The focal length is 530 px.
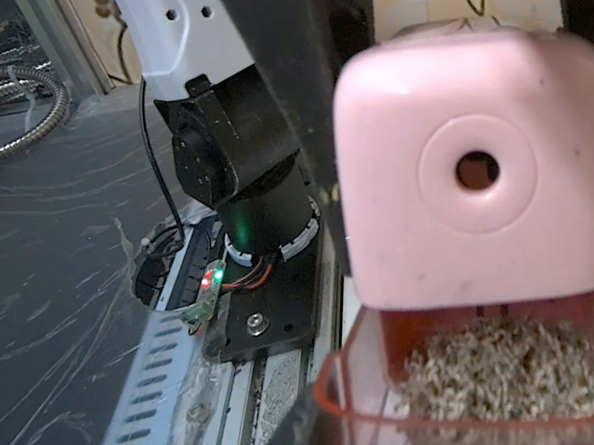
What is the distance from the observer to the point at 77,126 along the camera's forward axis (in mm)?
721

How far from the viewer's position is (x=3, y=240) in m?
0.587

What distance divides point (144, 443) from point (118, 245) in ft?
0.617

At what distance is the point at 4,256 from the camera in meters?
0.570

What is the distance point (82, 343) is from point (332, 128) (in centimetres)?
38.7

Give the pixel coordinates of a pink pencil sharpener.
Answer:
(468, 178)

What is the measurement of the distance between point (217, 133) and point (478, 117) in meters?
0.278

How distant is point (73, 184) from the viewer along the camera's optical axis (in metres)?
0.628

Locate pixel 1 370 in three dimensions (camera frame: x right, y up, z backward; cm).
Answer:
(-18.3, -8.5, -47.2)

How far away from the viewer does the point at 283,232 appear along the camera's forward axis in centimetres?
43.0

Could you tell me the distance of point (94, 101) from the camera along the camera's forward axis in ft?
2.481

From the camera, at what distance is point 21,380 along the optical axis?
45.9 centimetres

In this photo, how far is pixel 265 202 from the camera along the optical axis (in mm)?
413

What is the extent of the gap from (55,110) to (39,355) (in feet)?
1.133

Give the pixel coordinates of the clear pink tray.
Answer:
(485, 443)

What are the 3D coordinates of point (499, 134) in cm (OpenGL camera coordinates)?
(3.5, 1.4, -9.0)
